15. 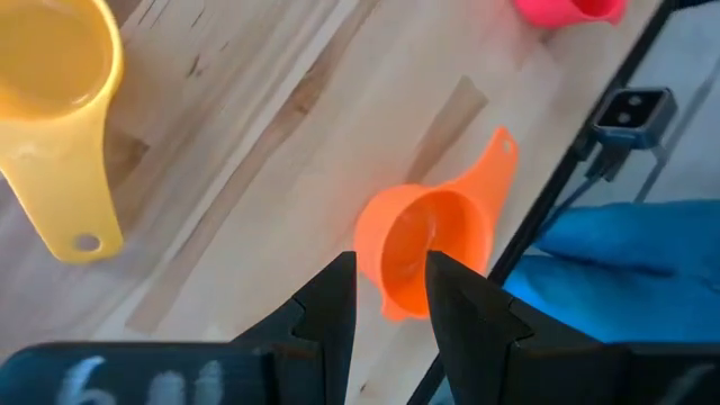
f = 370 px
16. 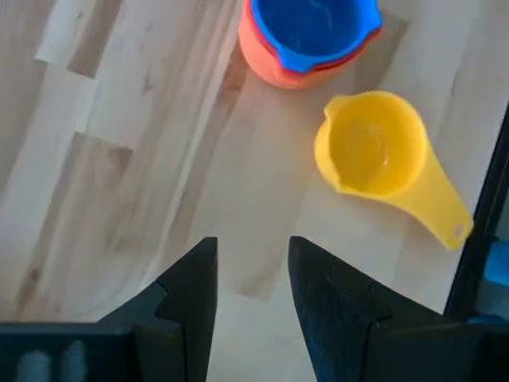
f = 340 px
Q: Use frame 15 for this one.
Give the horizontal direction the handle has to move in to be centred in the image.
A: Right.
